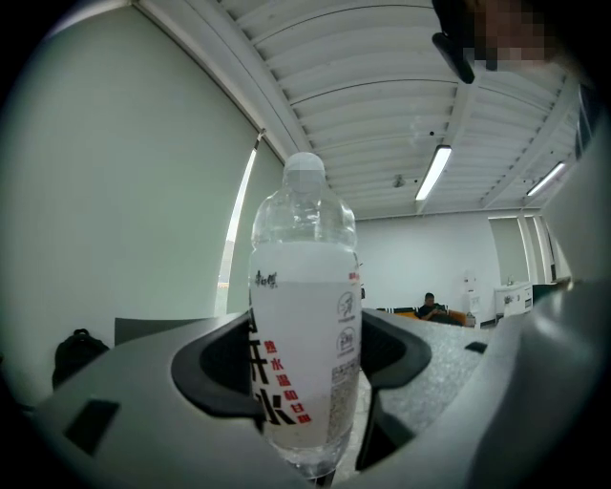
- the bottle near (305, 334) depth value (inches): 2.7
